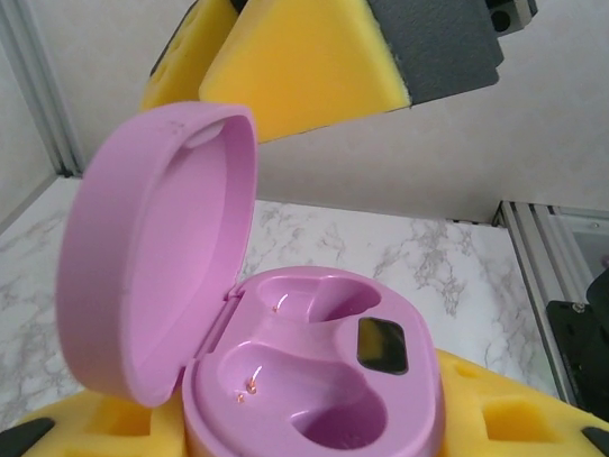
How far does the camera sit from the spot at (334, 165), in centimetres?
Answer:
70.0
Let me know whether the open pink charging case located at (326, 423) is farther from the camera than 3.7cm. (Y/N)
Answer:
Y
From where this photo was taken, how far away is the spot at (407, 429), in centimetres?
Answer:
5.4
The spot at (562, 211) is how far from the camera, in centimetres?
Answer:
67.7
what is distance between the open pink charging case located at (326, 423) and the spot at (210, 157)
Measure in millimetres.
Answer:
51
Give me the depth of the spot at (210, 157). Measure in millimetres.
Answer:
83
